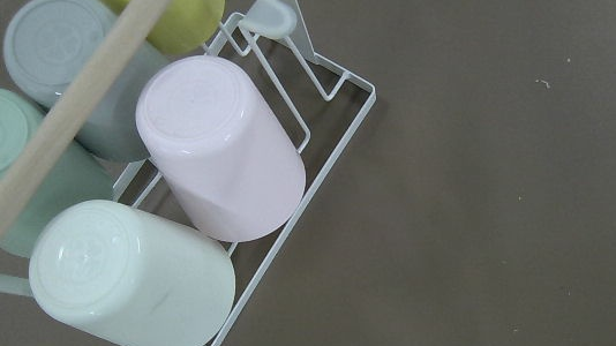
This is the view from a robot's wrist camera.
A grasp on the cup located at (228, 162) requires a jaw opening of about 6.2 cm.
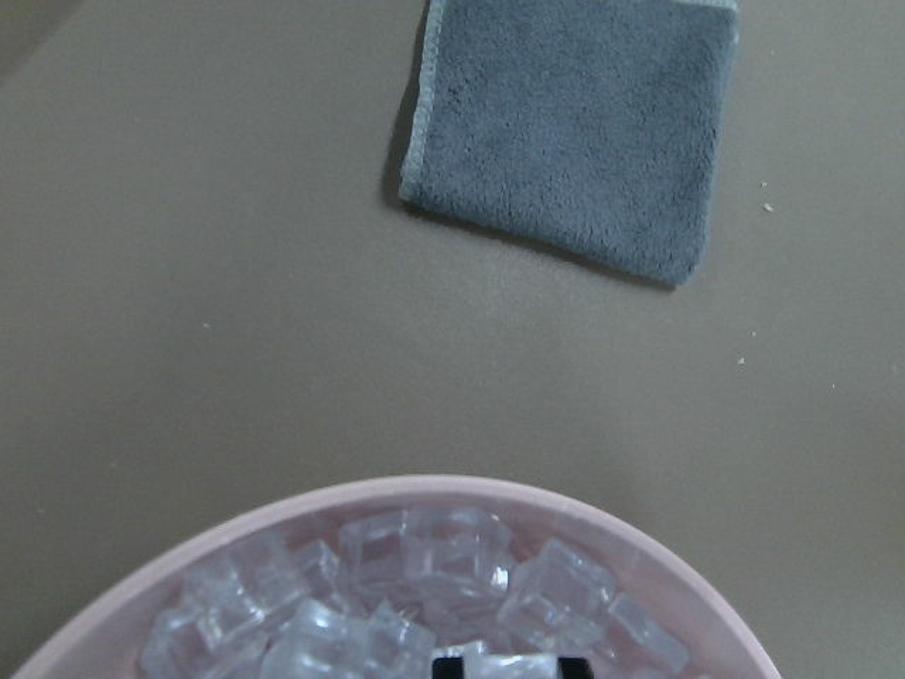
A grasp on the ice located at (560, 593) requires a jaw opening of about 2.7 cm.
